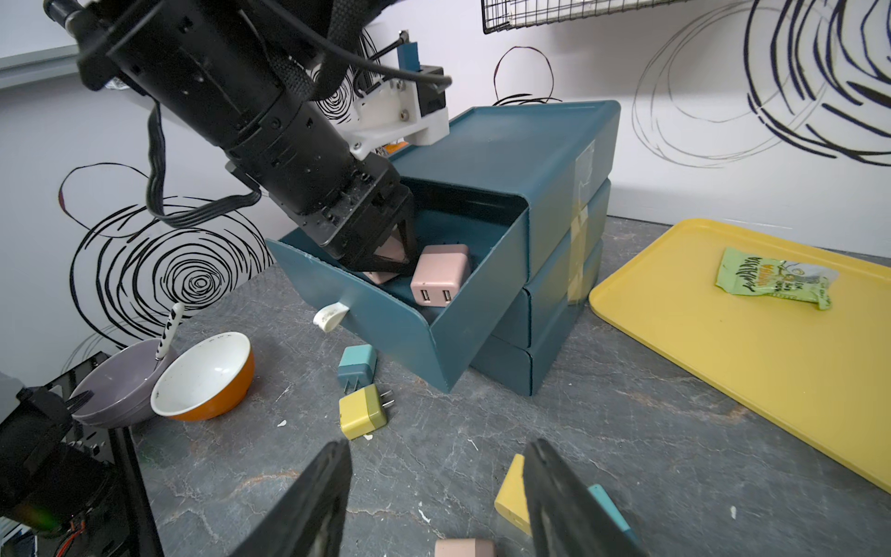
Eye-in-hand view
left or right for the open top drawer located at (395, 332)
Easy: left.
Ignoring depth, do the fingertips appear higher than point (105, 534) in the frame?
Yes.
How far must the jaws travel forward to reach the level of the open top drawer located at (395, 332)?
The open top drawer located at (395, 332) is 91 millimetres ahead.
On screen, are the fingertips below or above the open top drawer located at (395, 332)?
The fingertips appear below the open top drawer located at (395, 332) in the 2D image.
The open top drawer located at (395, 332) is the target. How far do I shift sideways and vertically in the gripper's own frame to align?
The alignment correction needed for the open top drawer located at (395, 332) in the gripper's frame is 26 millimetres left and 23 millimetres down.
